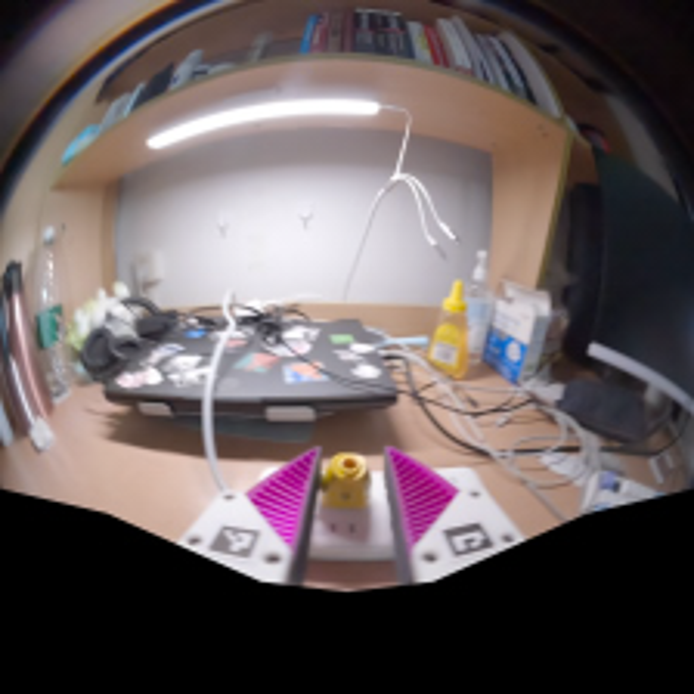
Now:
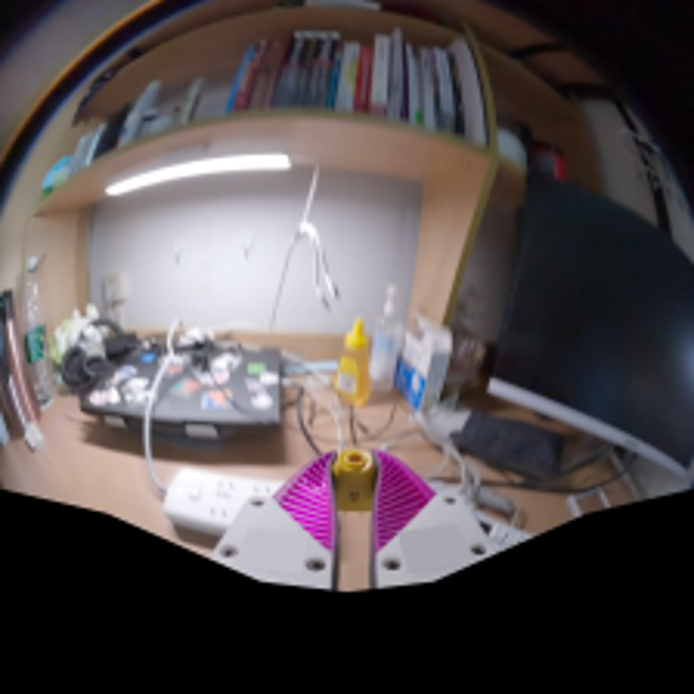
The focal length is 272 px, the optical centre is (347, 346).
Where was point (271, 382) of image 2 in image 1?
[368, 351]
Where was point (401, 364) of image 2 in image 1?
[492, 334]
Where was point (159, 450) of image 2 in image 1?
[222, 444]
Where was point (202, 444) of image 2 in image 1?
[285, 433]
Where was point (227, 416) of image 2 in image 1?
[326, 391]
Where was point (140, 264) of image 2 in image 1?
[179, 240]
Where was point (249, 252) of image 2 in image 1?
[308, 222]
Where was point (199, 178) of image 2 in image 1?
[247, 145]
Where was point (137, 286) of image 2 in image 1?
[175, 264]
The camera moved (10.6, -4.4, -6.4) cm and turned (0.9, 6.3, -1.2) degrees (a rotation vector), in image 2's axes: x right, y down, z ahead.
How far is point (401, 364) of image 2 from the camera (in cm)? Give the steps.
Match in image 1: (492, 334)
Lens distortion: too large to triangulate
Estimated depth ≈ 53.8 cm
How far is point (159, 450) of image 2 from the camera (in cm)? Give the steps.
Match in image 1: (222, 444)
Lens distortion: too large to triangulate
Estimated depth ≈ 29.6 cm
